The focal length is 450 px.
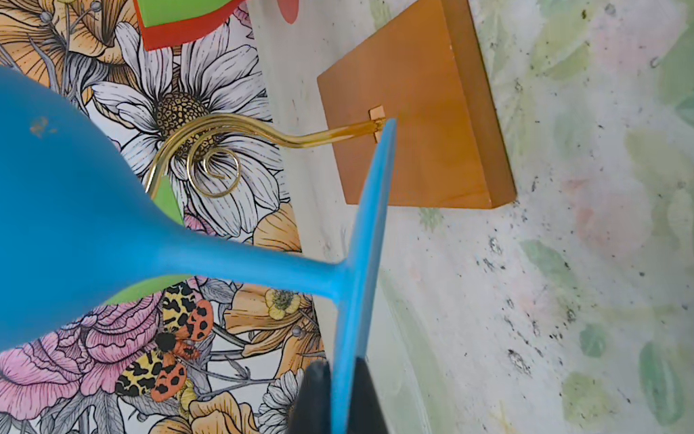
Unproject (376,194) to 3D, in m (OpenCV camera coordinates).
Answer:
(0.006, -0.005, 0.095)

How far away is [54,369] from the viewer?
63.9 cm

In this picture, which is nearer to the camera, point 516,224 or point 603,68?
point 603,68

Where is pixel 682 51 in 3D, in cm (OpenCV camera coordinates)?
(12.4, -5.7, 16.3)

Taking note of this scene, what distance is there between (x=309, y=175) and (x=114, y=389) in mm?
384

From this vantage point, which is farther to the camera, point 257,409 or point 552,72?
point 257,409

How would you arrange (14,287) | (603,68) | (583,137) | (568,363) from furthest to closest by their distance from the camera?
(568,363), (583,137), (603,68), (14,287)

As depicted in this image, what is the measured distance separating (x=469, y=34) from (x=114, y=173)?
203 millimetres

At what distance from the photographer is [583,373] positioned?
0.262 m

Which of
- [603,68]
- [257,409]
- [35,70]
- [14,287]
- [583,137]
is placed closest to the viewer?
[14,287]

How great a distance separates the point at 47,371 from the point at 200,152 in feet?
1.083

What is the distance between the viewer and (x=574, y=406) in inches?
10.91

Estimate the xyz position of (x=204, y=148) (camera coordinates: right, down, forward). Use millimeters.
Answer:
(-217, -102, 684)

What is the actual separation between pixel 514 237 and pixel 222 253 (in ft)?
0.685

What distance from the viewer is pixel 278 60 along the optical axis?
1.956 feet

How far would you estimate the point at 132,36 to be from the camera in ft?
2.076

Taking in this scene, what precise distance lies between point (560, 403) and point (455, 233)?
0.358 ft

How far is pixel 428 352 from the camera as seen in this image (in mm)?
423

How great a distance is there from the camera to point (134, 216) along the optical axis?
0.366 feet

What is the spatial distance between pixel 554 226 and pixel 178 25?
1.260ft

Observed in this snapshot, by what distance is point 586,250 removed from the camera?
0.765 ft

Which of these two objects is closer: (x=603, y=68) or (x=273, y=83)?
(x=603, y=68)

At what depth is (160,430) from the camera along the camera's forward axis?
27.45 inches
